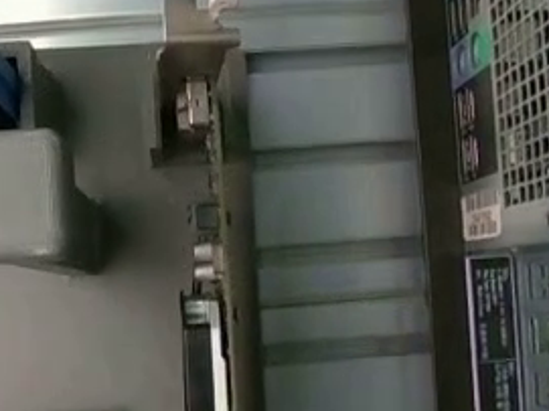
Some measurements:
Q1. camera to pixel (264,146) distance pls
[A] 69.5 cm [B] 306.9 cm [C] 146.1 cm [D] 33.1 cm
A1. D

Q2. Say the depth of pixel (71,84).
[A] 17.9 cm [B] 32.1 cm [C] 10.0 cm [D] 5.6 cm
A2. B

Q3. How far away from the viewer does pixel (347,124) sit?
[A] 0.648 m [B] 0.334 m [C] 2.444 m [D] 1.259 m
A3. B

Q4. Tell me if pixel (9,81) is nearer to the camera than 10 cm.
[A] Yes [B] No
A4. B

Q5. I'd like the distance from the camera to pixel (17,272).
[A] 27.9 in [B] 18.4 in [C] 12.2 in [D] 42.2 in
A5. C

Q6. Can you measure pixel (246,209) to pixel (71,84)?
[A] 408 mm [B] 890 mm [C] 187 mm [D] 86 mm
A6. D

